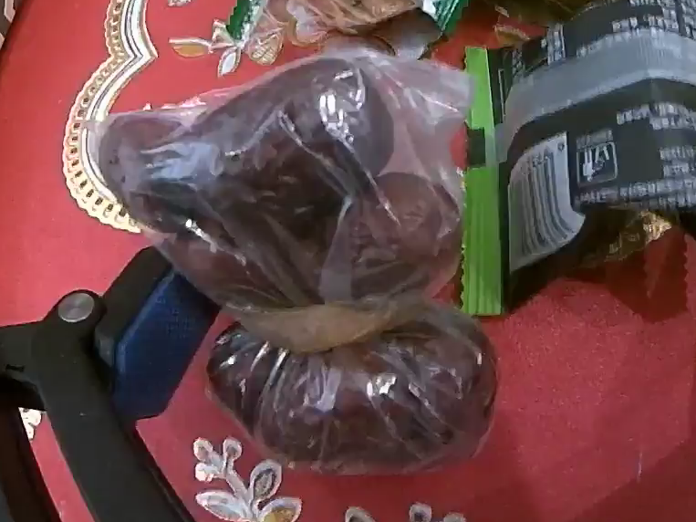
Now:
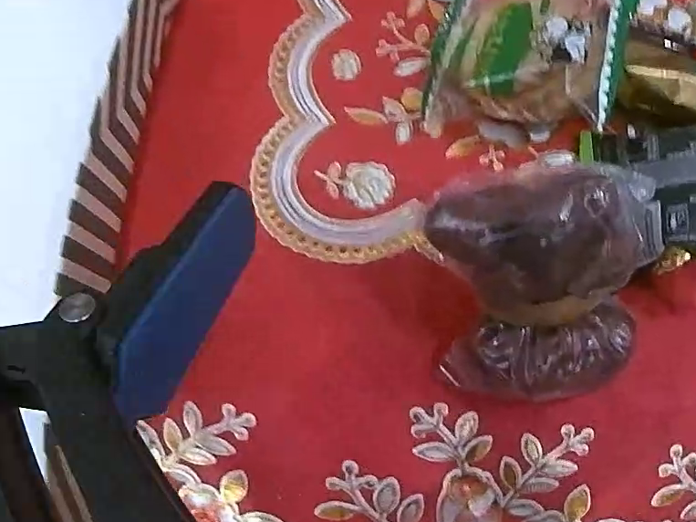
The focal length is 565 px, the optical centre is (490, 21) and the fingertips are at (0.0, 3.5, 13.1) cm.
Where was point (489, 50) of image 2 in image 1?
out of view
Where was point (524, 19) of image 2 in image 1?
out of view
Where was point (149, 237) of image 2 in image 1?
out of view
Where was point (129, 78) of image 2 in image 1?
out of view
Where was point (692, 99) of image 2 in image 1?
out of view
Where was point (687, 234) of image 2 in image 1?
[615, 185]
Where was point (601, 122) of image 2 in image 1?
out of view
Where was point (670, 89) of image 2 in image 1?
out of view
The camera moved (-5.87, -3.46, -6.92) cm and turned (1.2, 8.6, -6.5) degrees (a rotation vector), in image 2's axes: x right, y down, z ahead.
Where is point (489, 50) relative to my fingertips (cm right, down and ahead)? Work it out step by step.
Match in image 1: out of view, so can't triangulate
Depth ≈ 18.8 cm
Right of the camera = (x − centre x) × depth / focal length = (489 − 490) × 18.8 / 565 = 0.0 cm
Down from the camera = (y − centre y) × depth / focal length = (50 − 21) × 18.8 / 565 = 1.0 cm
Offset = (right, down, depth) − fingertips = (0.0, 1.0, 18.8) − (0.0, 3.5, 13.1) = (0.0, -2.5, 5.7) cm
Between the fingers? no
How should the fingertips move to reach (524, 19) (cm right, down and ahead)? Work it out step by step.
Match in image 1: out of view, so can't triangulate
Depth ≈ 19.2 cm
Right of the camera = (x − centre x) × depth / focal length = (524 − 490) × 19.2 / 565 = 1.2 cm
Down from the camera = (y − centre y) × depth / focal length = (19 − 21) × 19.2 / 565 = -0.1 cm
Offset = (right, down, depth) − fingertips = (1.2, -0.1, 19.2) − (0.0, 3.5, 13.1) = (1.2, -3.6, 6.1) cm
Between the fingers? no
